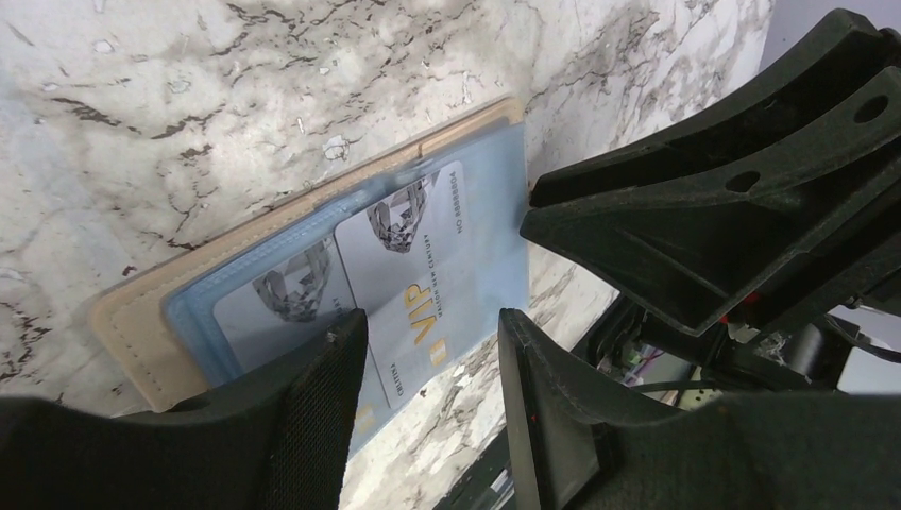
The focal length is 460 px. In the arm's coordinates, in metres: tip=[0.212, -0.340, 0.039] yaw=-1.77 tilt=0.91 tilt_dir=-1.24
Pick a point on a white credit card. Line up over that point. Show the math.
White credit card: pixel (405, 244)
Spot straight below the gripper: (388, 295)
Offset right in the image ≈ 0.009 m
Offset up in the image ≈ 0.016 m
Image right, in the arm's axes = (cos(yaw), sin(yaw)) = (cos(-1.77), sin(-1.77)) = (-0.198, -0.980)
Image up, in the arm's axes = (-sin(yaw), cos(yaw)) = (0.980, -0.198)
Move = offset right · image right + offset up · image up = 0.009 · (-0.198, -0.980) + 0.016 · (0.980, -0.198) = (0.014, -0.012) m
New position = tip + move = (0.212, -0.340) + (0.014, -0.012) = (0.226, -0.352) m
Length of the move = √(0.014² + (-0.012)²) = 0.018 m
Lined up before the move (within 0.02 m)? 0.018 < 0.02, so yes
